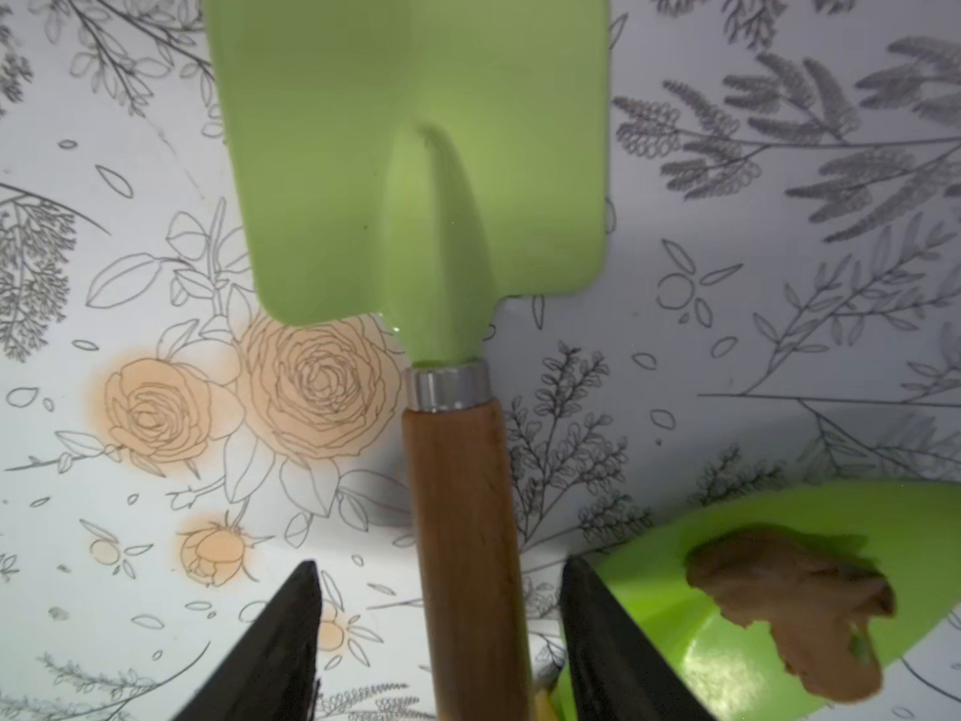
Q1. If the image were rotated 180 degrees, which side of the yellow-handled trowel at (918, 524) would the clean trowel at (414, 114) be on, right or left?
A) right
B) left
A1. A

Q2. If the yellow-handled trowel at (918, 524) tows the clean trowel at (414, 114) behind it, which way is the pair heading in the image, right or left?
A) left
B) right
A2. B

